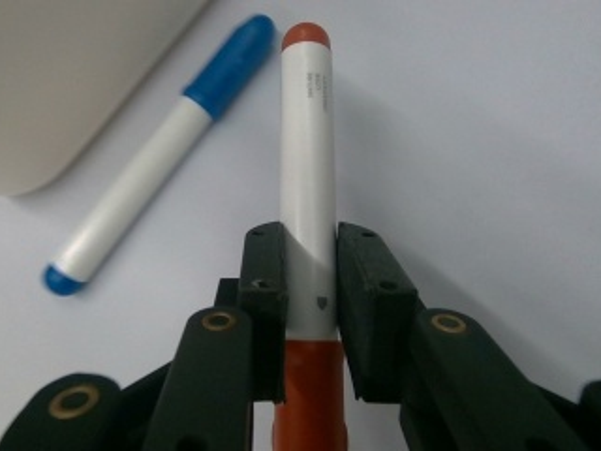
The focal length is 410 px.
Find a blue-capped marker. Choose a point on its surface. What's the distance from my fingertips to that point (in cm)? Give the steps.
Where the fingertips would meet: pixel (300, 249), depth: about 11.2 cm
Blue-capped marker: pixel (211, 91), depth: about 15.9 cm
Ahead = object depth - fingertip depth = 15.9 - 11.2 = 4.7 cm
Right of the fingertips: about -3.1 cm
Down from the fingertips: about -5.9 cm
Distance = sqrt(ahead^2 + right^2 + down^2) = sqrt(4.7^2 + (-3.1)^2 + (-5.9)^2) = 8.2 cm
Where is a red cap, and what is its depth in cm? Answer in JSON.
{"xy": [305, 32], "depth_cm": 11.1}
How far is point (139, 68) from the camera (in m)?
0.17
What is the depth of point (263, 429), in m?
0.11
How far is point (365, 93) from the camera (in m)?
0.16
